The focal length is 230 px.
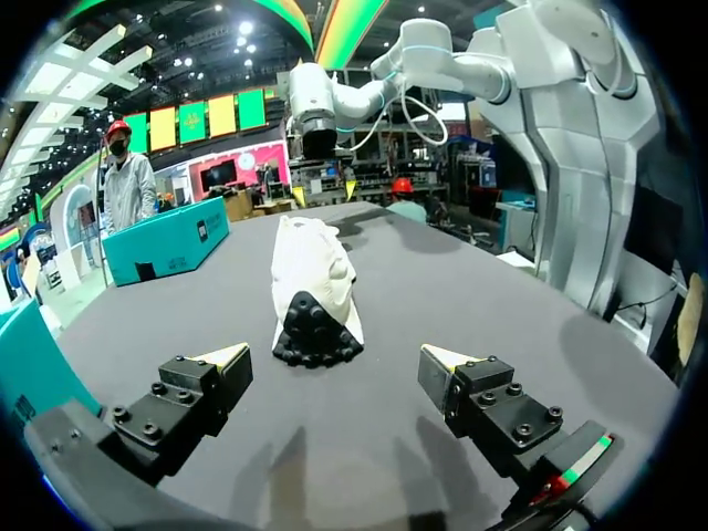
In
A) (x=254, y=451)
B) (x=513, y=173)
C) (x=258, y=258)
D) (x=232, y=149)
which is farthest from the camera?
(x=232, y=149)

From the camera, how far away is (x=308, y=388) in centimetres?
17.9

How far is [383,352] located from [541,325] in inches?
7.68

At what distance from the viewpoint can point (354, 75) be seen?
2006mm

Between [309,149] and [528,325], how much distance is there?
46.0 cm

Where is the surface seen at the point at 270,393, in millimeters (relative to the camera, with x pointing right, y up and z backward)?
(-65, -112, -174)

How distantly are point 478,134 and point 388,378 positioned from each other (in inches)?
215.83

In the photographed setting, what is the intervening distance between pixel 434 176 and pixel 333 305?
3037 millimetres

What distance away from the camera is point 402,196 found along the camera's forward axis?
8.851 ft

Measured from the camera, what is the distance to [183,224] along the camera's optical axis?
42.7cm

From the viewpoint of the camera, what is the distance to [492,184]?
3842 mm

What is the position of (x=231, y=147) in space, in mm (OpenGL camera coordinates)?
(-3030, 3104, -5134)

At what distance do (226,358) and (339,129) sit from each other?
606 millimetres

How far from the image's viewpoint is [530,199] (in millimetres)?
1046

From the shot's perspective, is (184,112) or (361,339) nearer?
(361,339)

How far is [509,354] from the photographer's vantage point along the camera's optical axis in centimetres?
17.5

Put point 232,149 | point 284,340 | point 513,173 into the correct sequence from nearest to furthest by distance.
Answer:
point 284,340 < point 513,173 < point 232,149

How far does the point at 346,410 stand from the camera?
6.11 inches

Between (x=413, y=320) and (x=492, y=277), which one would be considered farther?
(x=492, y=277)

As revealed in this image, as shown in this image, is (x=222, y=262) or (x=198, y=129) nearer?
(x=222, y=262)

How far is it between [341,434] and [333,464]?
2.6 cm

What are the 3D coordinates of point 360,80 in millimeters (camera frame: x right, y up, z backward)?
(160, 2091, -2050)

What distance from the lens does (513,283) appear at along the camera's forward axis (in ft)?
0.956
